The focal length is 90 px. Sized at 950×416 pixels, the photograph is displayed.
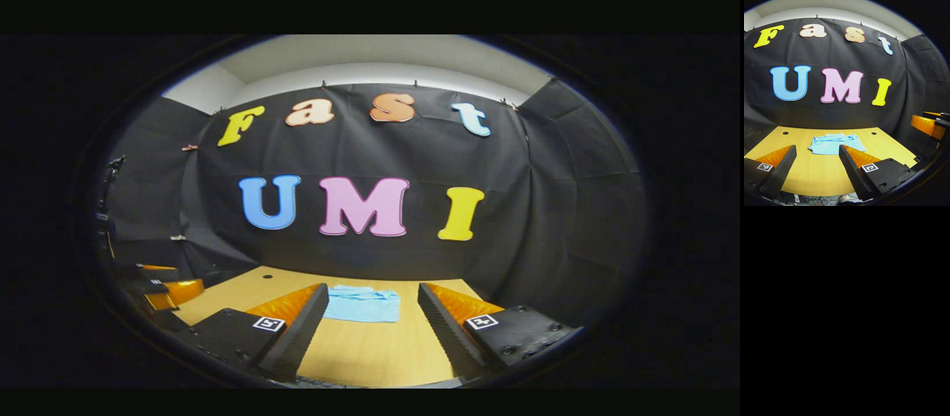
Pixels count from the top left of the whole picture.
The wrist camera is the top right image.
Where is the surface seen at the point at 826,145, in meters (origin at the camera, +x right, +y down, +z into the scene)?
(-0.131, 0.348, 0.588)

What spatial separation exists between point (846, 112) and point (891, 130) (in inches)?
28.62

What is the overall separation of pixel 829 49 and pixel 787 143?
35.56 inches

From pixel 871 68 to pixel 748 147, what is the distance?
1498 mm

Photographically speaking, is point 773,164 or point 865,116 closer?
point 773,164

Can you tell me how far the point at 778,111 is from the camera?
24.52 inches

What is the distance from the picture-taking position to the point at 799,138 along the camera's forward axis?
0.599 meters

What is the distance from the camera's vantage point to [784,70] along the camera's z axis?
0.545 m

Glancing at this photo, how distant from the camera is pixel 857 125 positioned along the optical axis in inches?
36.05

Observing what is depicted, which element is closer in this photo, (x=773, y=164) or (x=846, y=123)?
(x=773, y=164)

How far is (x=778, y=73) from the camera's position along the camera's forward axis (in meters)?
0.533

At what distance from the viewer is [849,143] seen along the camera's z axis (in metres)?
0.659

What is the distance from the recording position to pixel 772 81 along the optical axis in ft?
1.746

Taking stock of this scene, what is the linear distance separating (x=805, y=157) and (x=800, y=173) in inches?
5.53

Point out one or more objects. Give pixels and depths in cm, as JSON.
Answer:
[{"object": "wooden table", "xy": [816, 174], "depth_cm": 29.5}, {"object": "light blue shirt", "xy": [833, 143], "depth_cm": 62.2}]

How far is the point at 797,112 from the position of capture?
0.692 metres

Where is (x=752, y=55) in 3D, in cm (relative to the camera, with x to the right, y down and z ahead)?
(-81.9, -55.3, 38.5)
